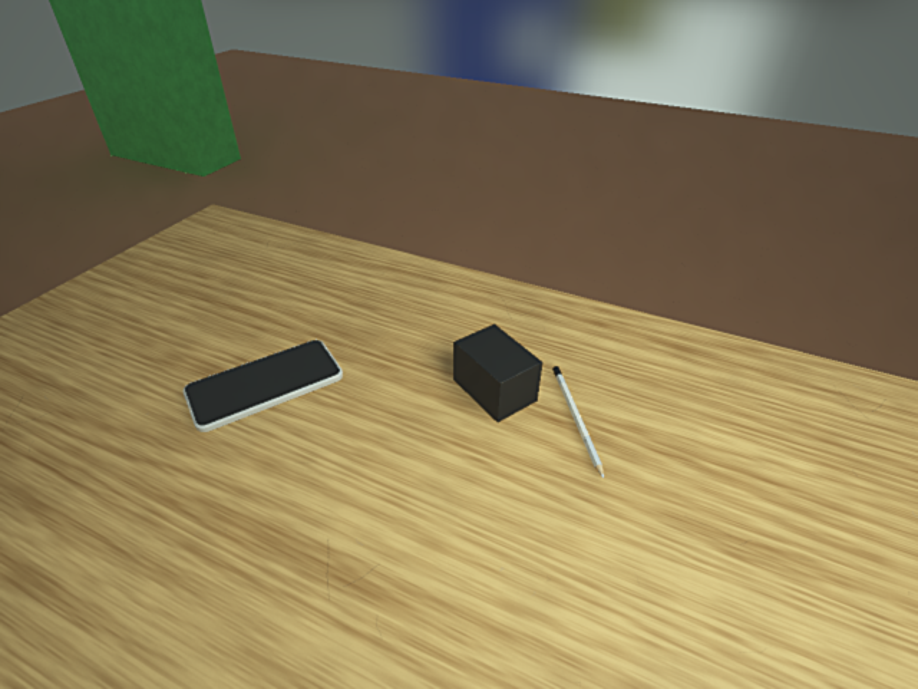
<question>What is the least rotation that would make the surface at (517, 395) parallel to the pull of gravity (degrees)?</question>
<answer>Around 0 deg.</answer>
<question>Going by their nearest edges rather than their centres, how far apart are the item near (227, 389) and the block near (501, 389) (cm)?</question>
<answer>Around 11 centimetres.</answer>
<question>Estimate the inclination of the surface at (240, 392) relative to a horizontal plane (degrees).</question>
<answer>Around 0 deg.</answer>
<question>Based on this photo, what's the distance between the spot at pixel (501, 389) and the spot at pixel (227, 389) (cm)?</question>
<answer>Around 27 centimetres.</answer>
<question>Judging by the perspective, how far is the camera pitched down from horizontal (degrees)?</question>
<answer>Around 39 deg.</answer>
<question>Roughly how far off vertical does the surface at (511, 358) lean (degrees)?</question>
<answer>Around 90 deg.</answer>
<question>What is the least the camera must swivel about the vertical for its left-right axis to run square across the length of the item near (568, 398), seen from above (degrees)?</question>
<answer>Around 9 deg.</answer>
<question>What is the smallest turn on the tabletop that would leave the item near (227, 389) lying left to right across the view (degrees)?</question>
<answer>Around 32 deg.</answer>
